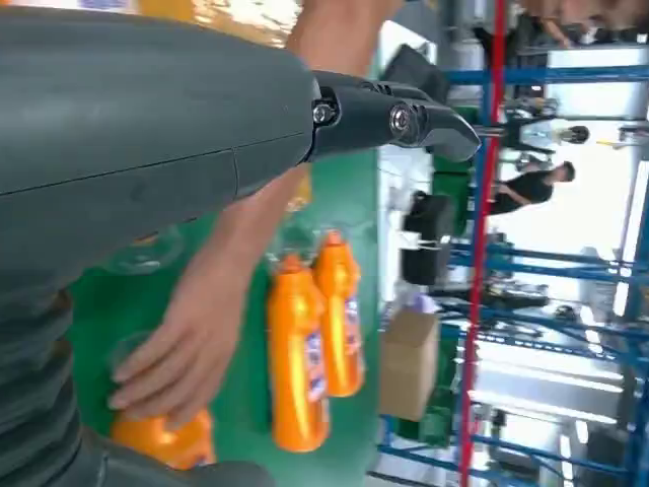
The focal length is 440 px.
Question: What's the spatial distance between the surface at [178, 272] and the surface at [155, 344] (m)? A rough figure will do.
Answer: 0.10 m

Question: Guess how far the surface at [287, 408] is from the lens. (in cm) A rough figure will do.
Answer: 55 cm

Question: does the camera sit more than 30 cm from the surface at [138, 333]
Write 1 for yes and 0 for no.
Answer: 1

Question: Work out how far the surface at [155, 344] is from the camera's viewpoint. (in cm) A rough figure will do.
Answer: 34 cm

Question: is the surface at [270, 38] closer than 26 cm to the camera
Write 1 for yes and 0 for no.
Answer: 0

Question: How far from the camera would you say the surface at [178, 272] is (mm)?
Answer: 429 mm

